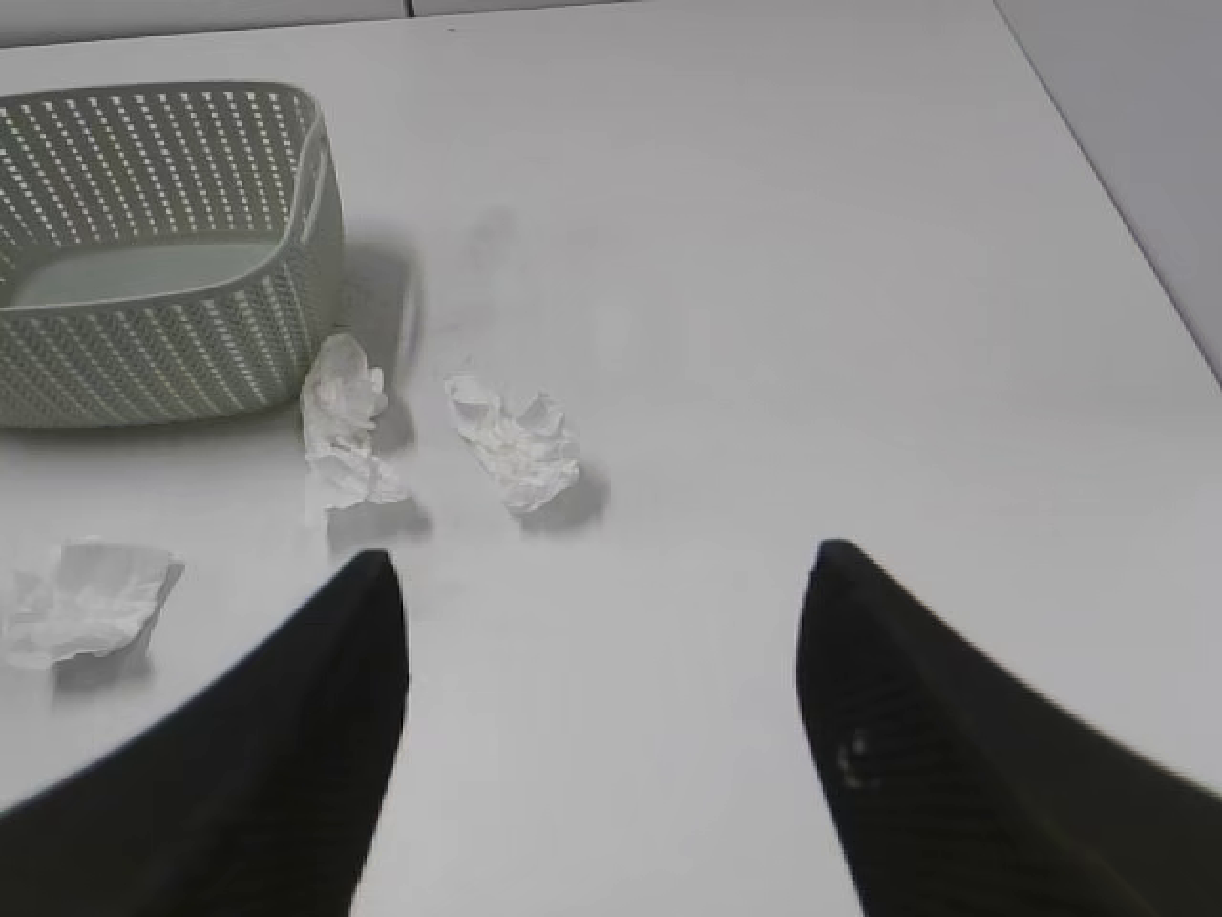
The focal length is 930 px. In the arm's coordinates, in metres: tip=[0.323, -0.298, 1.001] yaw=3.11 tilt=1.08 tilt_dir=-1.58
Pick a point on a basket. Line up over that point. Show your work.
Basket: pixel (172, 335)
Going straight down, the gripper lands: below the image
Offset right in the image ≈ -0.169 m
Offset up in the image ≈ 0.202 m
Image right, in the arm's axes = (cos(yaw), sin(yaw)) = (cos(3.11), sin(3.11)) = (-1.000, 0.032)
Image up, in the arm's axes = (-sin(yaw), cos(yaw)) = (-0.032, -1.000)
Move = offset right × image right + offset up × image up = -0.169 × (-1.000, 0.032) + 0.202 × (-0.032, -1.000) = (0.163, -0.207) m
Goal = tip + move = (0.323, -0.298) + (0.163, -0.207) = (0.486, -0.505) m
Length of the move = √(0.163² + (-0.207)²) = 0.263 m
Lined up to begin with (within 0.02 m)? 0.263 ≥ 0.02, so no
